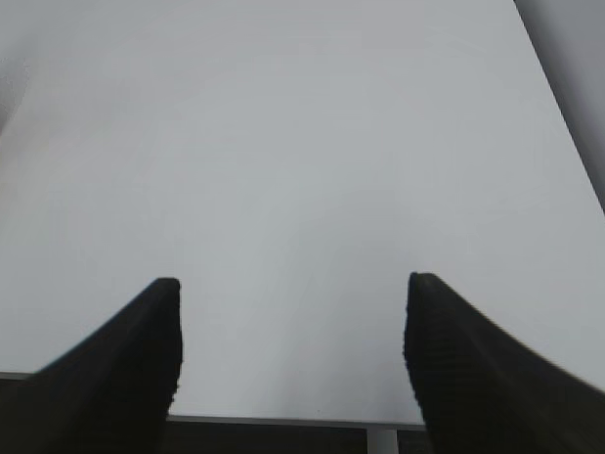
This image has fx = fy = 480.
What's the depth to the surface at 304,253?
0.397 m
Depth-wise, how much farther is the surface at 445,244 than the surface at 456,437?
0.314 m
Can you measure the surface at 456,437 to the surface at 445,244?
0.328 m
Is the surface at 320,141 nearer than 0.82 m to the camera or not? Return a boolean.
true
